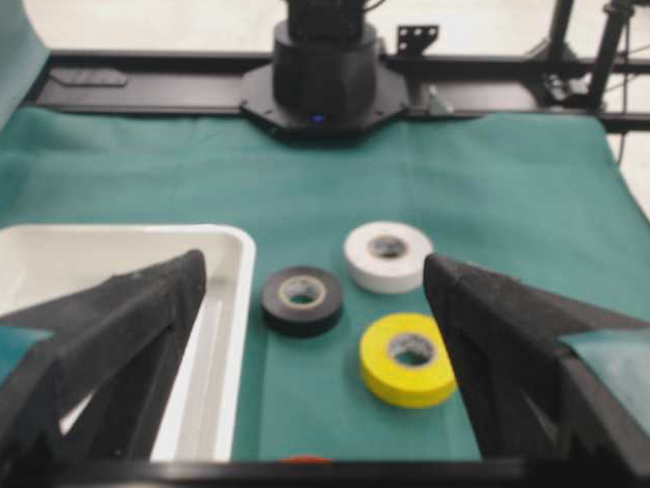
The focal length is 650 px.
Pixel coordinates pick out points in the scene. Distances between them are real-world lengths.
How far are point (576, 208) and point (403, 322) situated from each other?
27.1 cm

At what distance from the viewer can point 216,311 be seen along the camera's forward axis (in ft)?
1.756

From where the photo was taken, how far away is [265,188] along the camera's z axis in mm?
679

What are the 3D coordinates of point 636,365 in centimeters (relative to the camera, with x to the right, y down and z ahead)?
(4.3, 1.7, 9.2)

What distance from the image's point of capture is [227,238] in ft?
1.806

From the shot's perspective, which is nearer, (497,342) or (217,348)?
(497,342)

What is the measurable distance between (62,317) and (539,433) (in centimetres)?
8.8

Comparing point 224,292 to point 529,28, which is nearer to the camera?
point 224,292

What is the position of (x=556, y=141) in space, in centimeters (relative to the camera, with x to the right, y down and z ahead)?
(26.8, -11.9, 76.1)

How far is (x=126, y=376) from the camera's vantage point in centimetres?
13.5

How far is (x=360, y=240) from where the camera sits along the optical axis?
586 mm

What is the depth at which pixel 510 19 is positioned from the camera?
3051 millimetres

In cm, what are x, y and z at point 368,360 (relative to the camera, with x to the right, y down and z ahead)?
(3.2, 8.4, 47.4)

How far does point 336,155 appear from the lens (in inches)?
28.70

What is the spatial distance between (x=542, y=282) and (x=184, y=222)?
33.6 centimetres

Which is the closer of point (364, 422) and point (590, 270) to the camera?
point (364, 422)

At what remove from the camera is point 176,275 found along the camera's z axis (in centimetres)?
13.8

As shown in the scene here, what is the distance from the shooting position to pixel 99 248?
55.4 cm

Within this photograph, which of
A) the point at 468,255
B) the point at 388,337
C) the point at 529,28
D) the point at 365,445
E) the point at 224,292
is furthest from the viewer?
the point at 529,28

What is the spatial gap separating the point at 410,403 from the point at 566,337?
1.224ft

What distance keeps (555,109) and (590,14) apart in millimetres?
2111

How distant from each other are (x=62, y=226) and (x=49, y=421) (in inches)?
19.77

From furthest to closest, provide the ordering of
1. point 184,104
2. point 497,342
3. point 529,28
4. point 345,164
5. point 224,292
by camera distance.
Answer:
point 529,28
point 184,104
point 345,164
point 224,292
point 497,342
